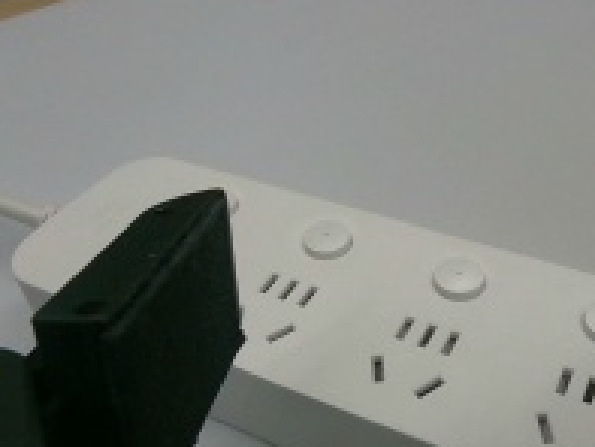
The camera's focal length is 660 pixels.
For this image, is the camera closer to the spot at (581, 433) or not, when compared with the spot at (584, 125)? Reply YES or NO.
YES
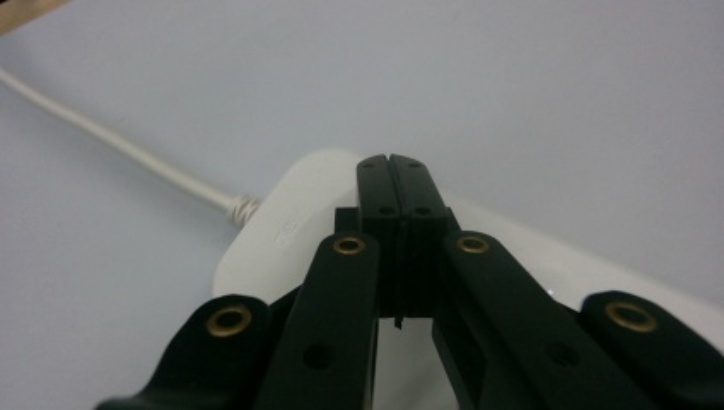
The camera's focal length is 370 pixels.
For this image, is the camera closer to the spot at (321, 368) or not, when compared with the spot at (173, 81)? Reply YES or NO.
YES
